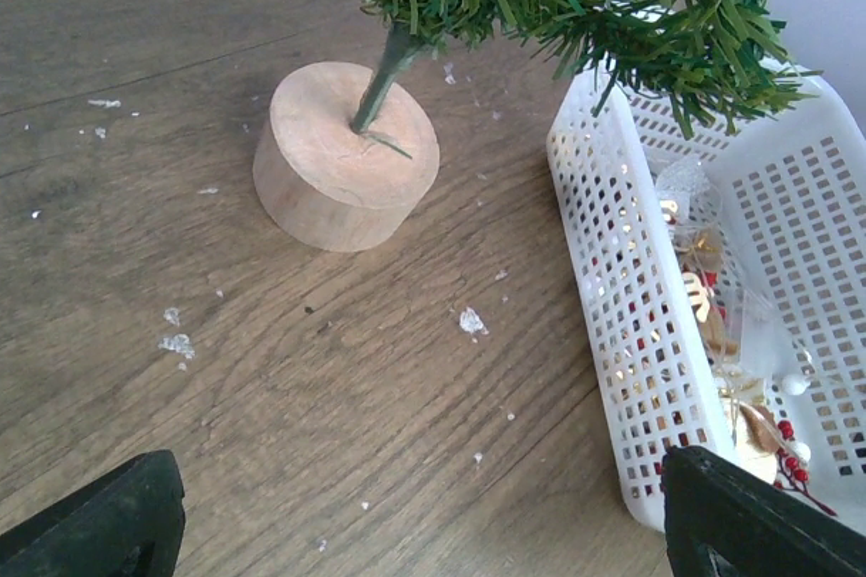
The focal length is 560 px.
Splitting the photo down the middle, which half would be safe to throw away if the white bead at (795,383) is needed, right or left?
Answer:
left
Should a stitched panorama frame go on the right or left edge to reveal more space on the white bead at (795,383)'s side of the gripper?
Answer:
right
